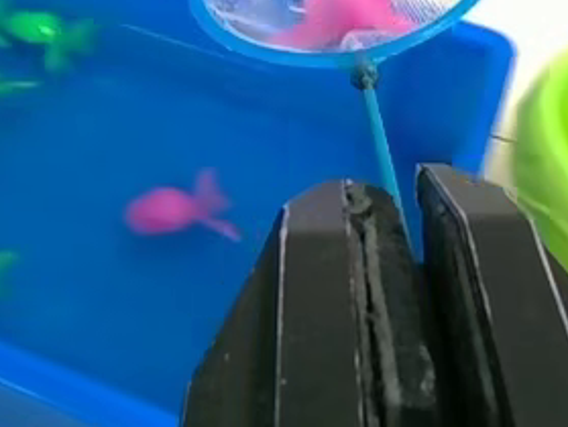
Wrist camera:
**Question:** What's the depth to the surface at [436, 312], in centimetres? Tell me briefly.
**Answer:** Roughly 7.1 centimetres.

**Question:** What's the depth to the surface at [385, 306], in centimetres? Tell me briefly.
**Answer:** Roughly 6.8 centimetres.

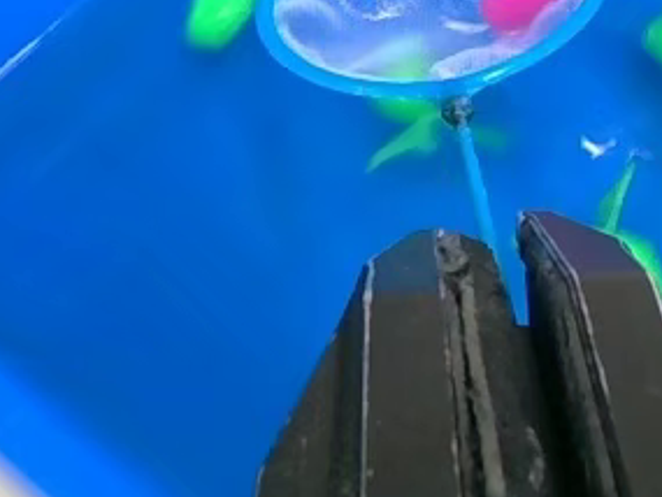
**Question:** What's the depth to the surface at [428, 265], in centimetres? Tell me briefly.
**Answer:** Roughly 7.9 centimetres.

**Question:** What's the depth to the surface at [526, 412], in centimetres? Tell me briefly.
**Answer:** Roughly 6.8 centimetres.

